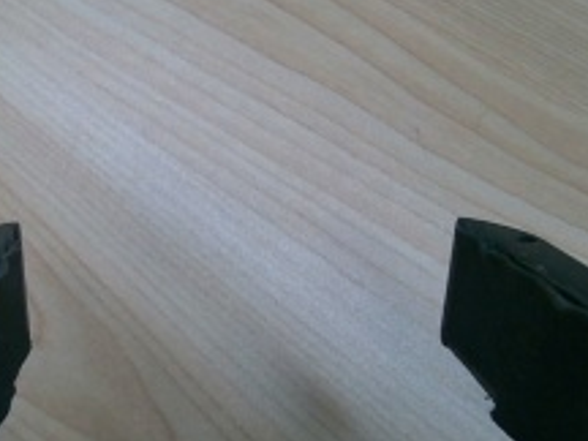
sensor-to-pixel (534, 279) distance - 0.079 m.
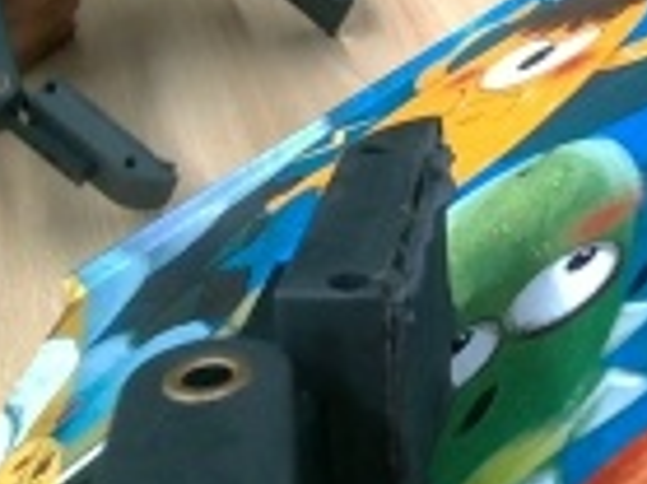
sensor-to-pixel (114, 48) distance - 0.352 m.
